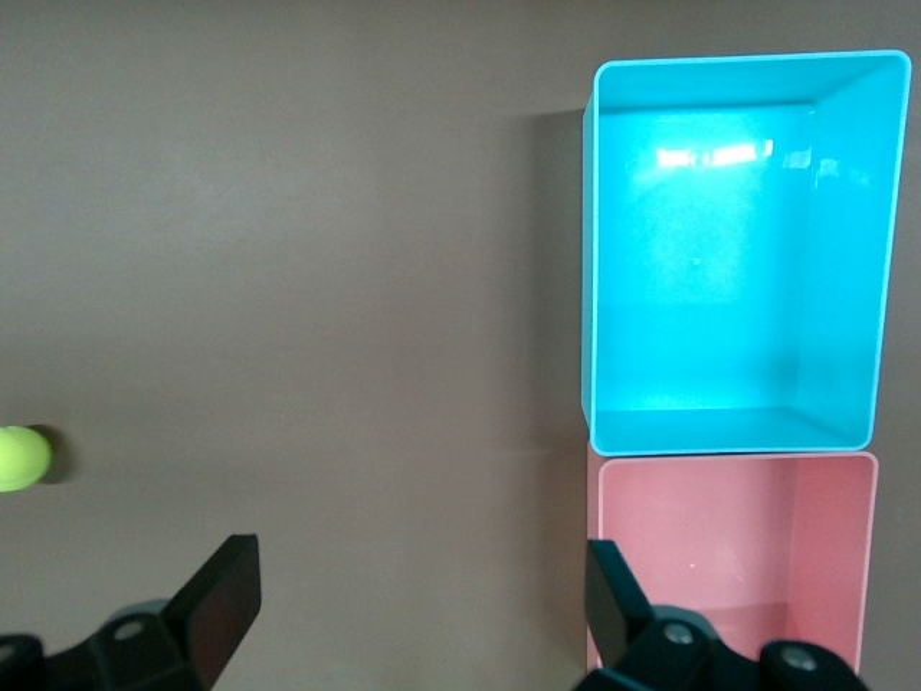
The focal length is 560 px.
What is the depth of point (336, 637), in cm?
62.7
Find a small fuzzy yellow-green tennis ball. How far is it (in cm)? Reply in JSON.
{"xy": [23, 446], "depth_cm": 55.5}
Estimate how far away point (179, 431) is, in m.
0.59
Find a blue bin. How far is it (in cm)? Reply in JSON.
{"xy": [743, 173], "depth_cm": 53.4}
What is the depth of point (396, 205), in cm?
54.6
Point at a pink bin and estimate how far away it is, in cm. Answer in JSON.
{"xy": [750, 540], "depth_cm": 59.5}
